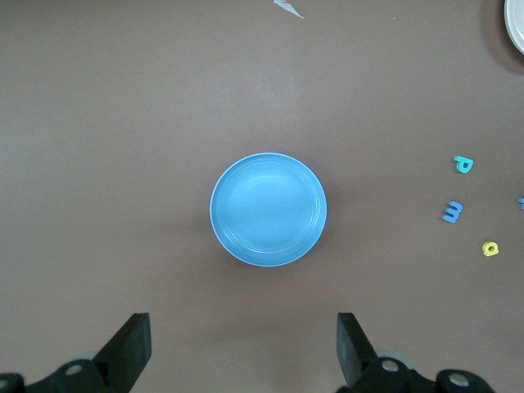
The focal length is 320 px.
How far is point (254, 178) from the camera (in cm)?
54.6
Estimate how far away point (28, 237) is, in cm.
55.7
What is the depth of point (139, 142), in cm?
53.5
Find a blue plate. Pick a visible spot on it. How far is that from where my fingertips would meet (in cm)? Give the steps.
Where the fingertips would meet: pixel (244, 320), depth ≈ 16.4 cm
Blue plate: pixel (268, 209), depth ≈ 55.6 cm
Ahead = object depth − fingertip depth = 55.6 − 16.4 = 39.2 cm
Right of the fingertips ≈ 1.7 cm
Down from the fingertips ≈ -4.6 cm
Straight-line distance = √(ahead² + right² + down²) = √(39.2² + 1.7² + (-4.6)²) = 39.5 cm
